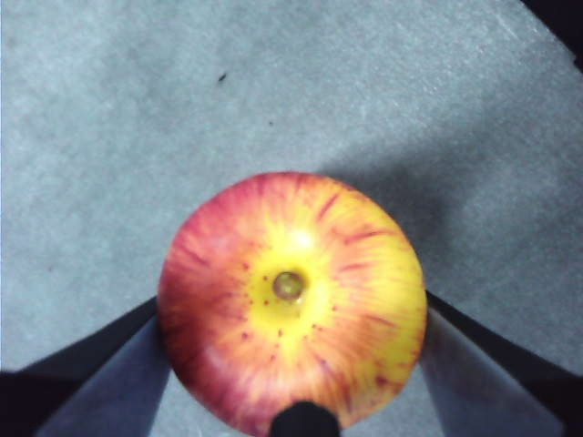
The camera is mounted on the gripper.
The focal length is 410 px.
In camera coordinates, the worktop near 138,110 has a depth of 16.7 cm.
The distance from the camera to the point at 521,64 is 15.2 cm.
From the camera's viewpoint, the closer of the apple near 291,300 and the point at 521,32 is the apple near 291,300.
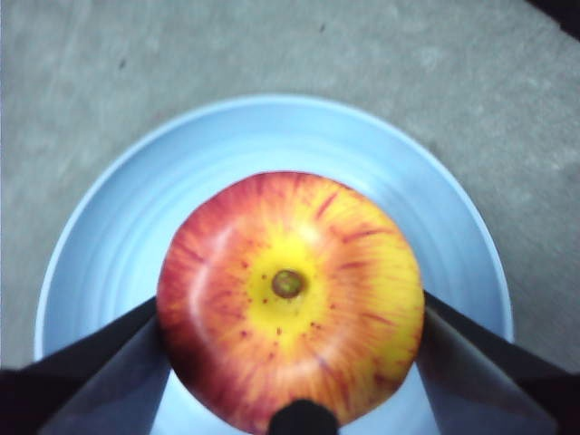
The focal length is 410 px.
In camera coordinates, the point at 19,179 has a depth of 22.9 cm.
The distance from the camera to the plate near 137,207 is 21.5 cm.
From the camera's viewpoint, the closer of the apple near 290,299 and the point at 1,194 is the apple near 290,299.
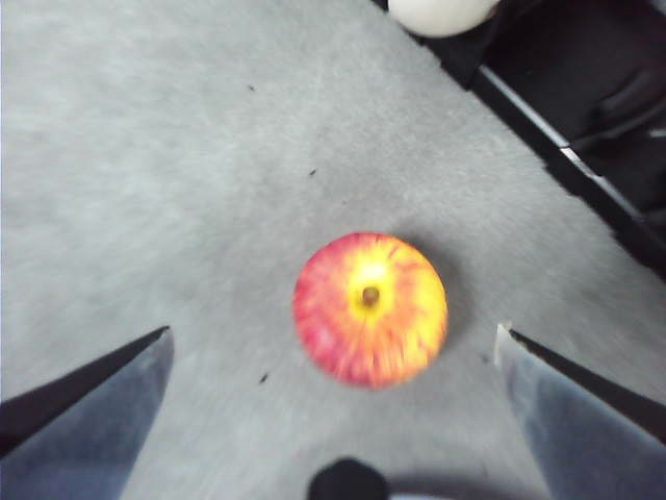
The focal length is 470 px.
In camera coordinates, the point at 518,471 has a depth of 23.8 cm.
The distance from the camera to the point at 352,118 is 29.0 cm.
From the camera's viewpoint, the closer of the apple near 372,308 and the point at 329,235 is the apple near 372,308.
